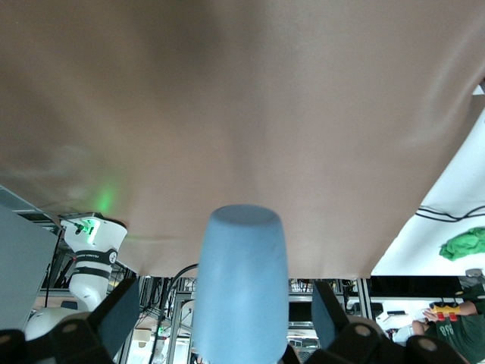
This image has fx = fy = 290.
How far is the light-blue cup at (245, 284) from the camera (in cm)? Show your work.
Actual size ≈ 5.9 cm
Endpoints: (197, 284), (287, 284)
Apparent size = 287 - 197 = 90 px
Depth = focal length · actual size / apparent size = 290 · 5.9 / 90 = 19.0 cm
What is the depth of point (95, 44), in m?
0.439
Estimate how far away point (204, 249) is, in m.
0.200
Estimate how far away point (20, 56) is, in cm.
46.3
